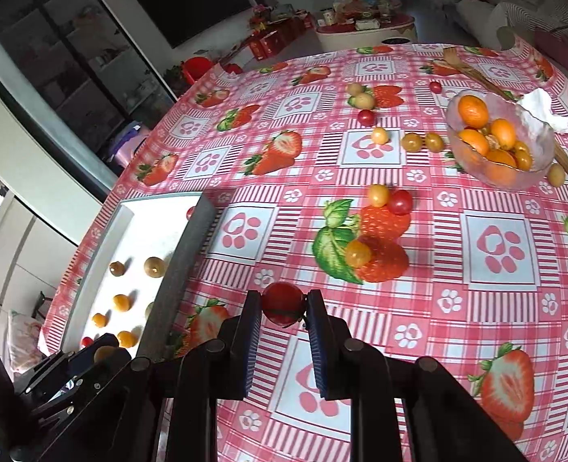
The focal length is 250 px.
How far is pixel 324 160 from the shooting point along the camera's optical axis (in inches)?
10.80

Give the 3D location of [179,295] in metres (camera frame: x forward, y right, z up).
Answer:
(0.242, -0.110, -0.068)

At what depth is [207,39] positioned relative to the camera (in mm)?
2094

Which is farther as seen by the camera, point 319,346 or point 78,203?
point 78,203

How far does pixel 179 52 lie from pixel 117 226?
8.013 feet

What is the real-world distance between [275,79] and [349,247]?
1.513 ft

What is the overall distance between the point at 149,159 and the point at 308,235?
0.383 metres

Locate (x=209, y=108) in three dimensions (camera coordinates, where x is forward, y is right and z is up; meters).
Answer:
(0.519, -0.173, 0.289)

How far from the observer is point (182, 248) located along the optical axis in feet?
0.803

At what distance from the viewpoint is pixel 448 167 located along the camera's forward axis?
8.08 inches

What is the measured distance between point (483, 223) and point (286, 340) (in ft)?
0.633

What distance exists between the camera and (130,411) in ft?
0.142

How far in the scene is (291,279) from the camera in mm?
209

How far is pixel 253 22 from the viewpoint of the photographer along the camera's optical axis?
2.574 metres

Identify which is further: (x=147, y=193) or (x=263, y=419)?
(x=147, y=193)

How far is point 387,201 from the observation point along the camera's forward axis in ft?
0.664

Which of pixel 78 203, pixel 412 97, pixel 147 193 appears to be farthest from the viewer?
pixel 78 203

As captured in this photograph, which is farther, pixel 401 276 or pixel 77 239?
pixel 77 239

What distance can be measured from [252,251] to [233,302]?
5.4cm

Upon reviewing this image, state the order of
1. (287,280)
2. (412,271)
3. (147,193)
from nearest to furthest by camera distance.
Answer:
(412,271)
(287,280)
(147,193)

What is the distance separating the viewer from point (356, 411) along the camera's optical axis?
50mm

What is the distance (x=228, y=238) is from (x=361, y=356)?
21.2cm

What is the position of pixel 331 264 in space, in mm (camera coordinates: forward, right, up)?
(202, 39, -28)
